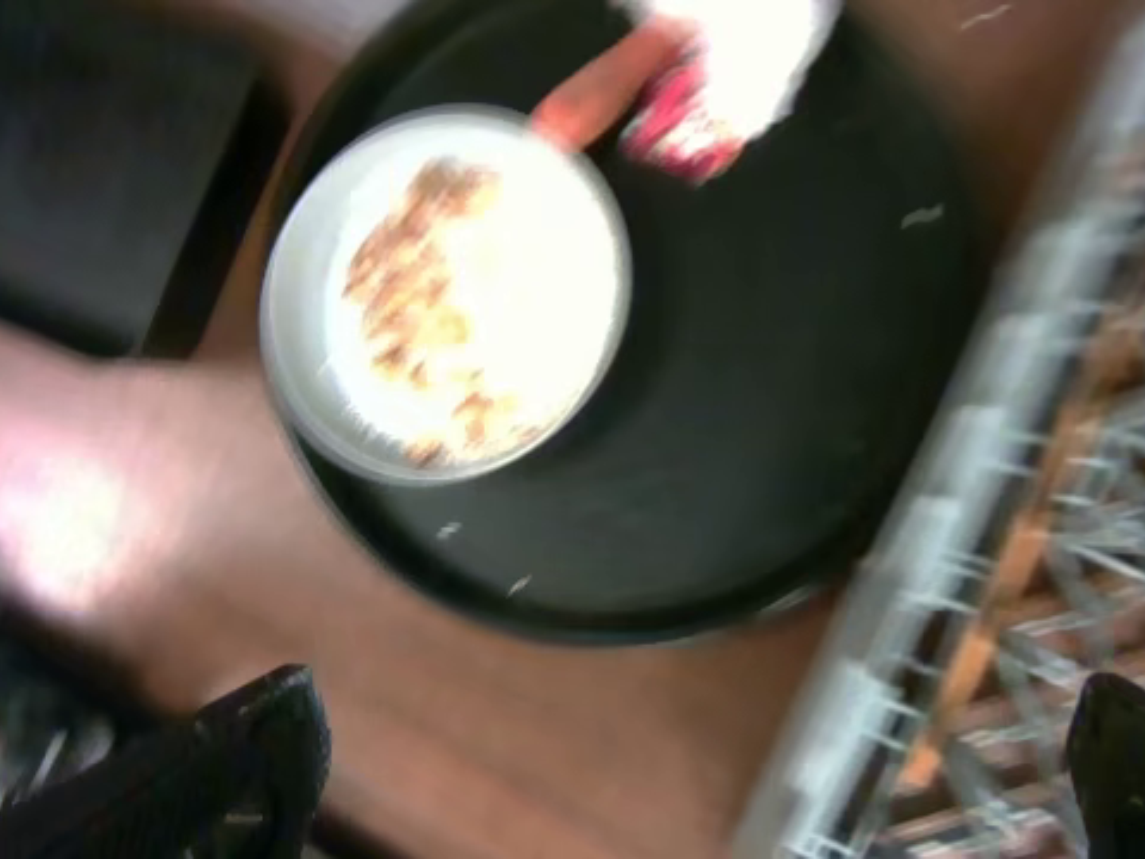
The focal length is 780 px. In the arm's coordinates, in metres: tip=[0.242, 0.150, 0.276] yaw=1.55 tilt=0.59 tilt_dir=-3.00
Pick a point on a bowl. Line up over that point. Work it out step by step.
Bowl: at (480, 134)
Where the gripper would land: (754, 588)
Offset right in the image: about -0.141 m
Offset up in the image: about 0.232 m
Image right, in the arm's axes = (cos(yaw), sin(yaw)) = (cos(1.55), sin(1.55)) = (0.021, 1.000)
Image up, in the arm's axes = (-sin(yaw), cos(yaw)) = (-1.000, 0.021)
Move = offset right * image right + offset up * image up = -0.141 * (0.021, 1.000) + 0.232 * (-1.000, 0.021) = (-0.235, -0.136) m
Goal = tip + move = (0.242, 0.150) + (-0.235, -0.136) = (0.007, 0.014) m
Distance to move = sqrt((-0.235)^2 + (-0.136)^2) = 0.272 m
Lined up to begin with (within 0.02 m)? 0.272 >= 0.02, so no
